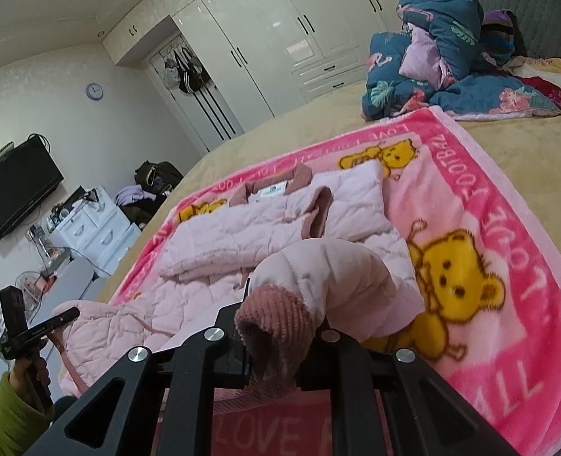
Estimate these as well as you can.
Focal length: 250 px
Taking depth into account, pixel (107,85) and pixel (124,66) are 0.559 m apart.
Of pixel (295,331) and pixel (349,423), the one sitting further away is pixel (295,331).
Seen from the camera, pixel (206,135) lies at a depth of 3.378 m.
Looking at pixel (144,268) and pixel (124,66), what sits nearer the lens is pixel (144,268).
